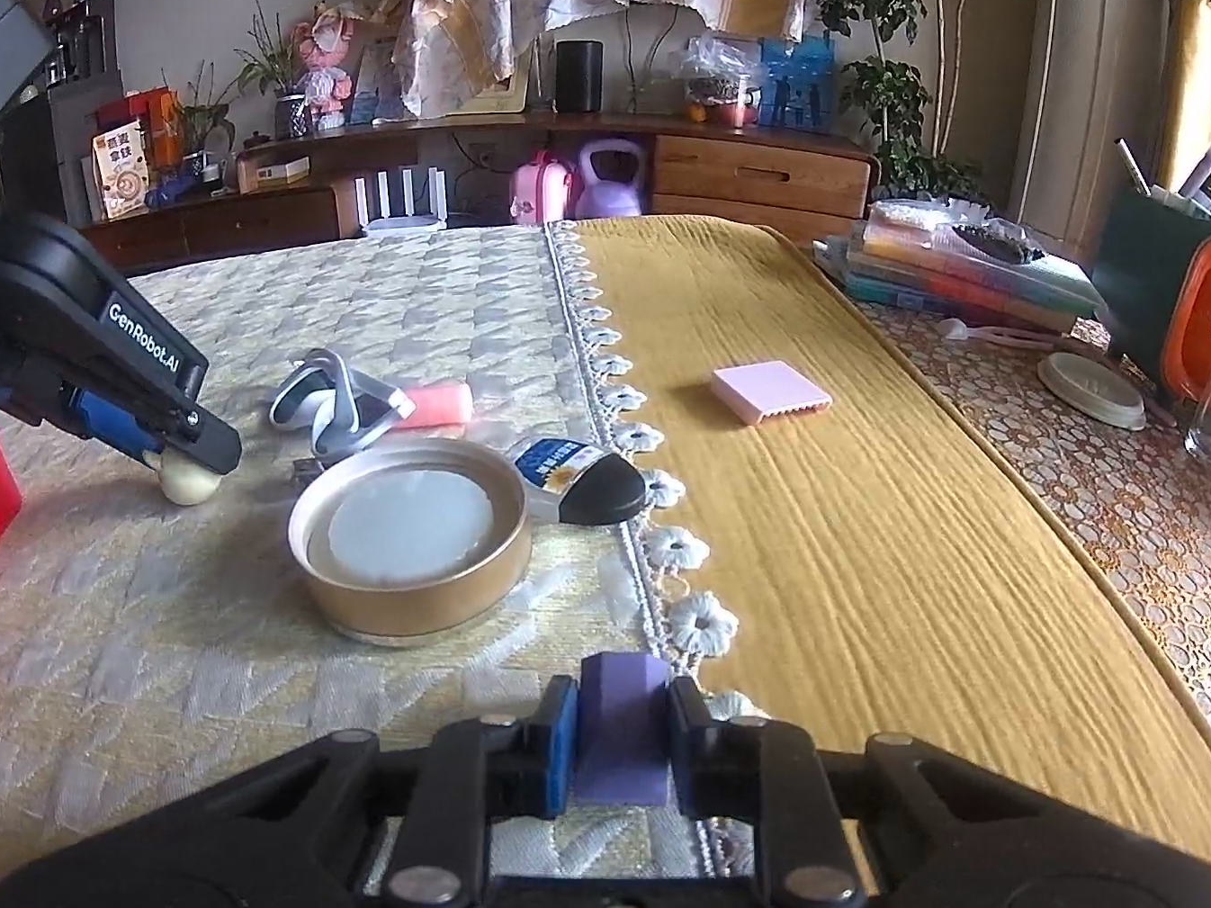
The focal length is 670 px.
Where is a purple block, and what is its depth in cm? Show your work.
Location: (622, 732)
Endpoints: (620, 652), (620, 805)
Span in the image = 805 - 652 = 153 px
Physical span ≈ 3.0 cm
Distance from the camera = focal length * physical span / span in the image = 670 * 3.0 / 153 = 13.1 cm
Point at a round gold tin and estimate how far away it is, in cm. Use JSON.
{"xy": [410, 539], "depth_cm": 19.2}
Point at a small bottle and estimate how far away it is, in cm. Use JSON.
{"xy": [581, 476], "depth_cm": 22.7}
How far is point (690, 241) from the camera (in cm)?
50.3
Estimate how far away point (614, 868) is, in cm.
13.8
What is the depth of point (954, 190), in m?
1.286
